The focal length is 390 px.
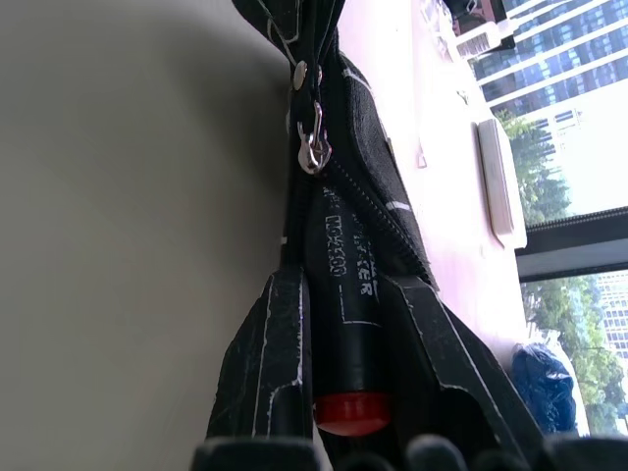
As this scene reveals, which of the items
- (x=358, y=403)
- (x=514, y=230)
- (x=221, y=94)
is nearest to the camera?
(x=358, y=403)

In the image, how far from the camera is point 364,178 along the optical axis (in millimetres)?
100

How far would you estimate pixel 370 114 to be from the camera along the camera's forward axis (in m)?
0.114

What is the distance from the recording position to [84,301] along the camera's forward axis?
97 millimetres

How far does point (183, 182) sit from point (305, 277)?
0.203 ft

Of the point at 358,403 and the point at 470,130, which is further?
the point at 470,130

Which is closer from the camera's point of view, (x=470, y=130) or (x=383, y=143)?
(x=383, y=143)

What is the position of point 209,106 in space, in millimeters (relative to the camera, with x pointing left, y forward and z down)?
(37, 145, -49)

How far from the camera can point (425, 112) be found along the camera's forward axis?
38.7cm

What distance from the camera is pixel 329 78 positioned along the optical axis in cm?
11.1

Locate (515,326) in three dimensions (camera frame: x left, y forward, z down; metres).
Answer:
(-0.246, 0.458, 0.108)

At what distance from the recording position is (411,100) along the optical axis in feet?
1.186

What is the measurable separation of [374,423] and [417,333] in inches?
0.78

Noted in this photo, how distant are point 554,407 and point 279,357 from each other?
379 millimetres

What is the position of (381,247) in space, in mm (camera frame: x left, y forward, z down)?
(-17, 94, 3)

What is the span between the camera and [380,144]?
0.362ft

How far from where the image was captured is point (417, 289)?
0.078 meters

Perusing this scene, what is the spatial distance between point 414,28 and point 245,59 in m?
0.355

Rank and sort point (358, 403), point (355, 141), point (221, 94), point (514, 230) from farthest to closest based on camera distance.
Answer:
1. point (514, 230)
2. point (221, 94)
3. point (355, 141)
4. point (358, 403)

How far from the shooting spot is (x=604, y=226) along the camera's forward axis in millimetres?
746

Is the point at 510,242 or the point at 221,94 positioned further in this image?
the point at 510,242

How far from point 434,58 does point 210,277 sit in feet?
1.555

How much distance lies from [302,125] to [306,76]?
0.014 meters
